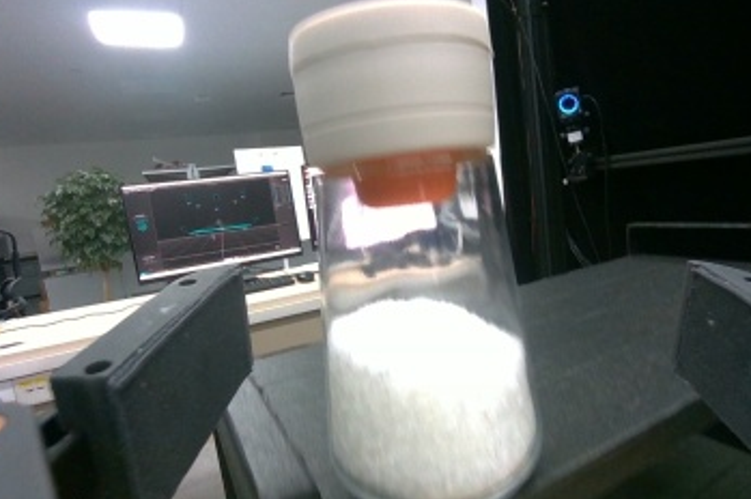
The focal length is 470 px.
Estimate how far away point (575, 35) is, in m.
1.246
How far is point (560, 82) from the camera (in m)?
1.316
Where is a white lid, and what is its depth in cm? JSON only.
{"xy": [390, 52], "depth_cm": 11.5}
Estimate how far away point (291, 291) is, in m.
1.542
